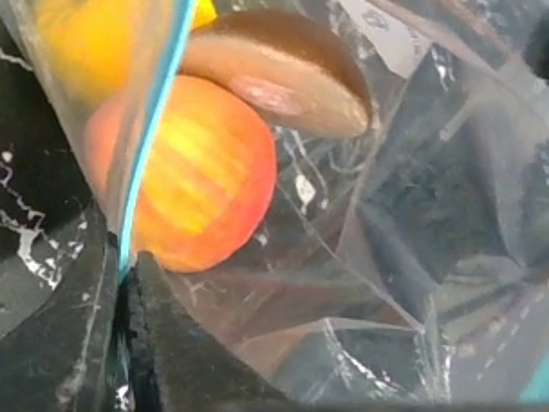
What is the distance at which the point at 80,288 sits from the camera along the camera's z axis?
11.4 centimetres

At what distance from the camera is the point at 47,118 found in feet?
1.15

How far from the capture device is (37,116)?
34.6cm

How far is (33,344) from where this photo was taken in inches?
3.58

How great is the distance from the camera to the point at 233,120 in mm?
272

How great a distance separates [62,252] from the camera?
1.170 ft

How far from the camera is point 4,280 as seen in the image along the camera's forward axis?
336 millimetres

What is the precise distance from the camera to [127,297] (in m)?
0.12
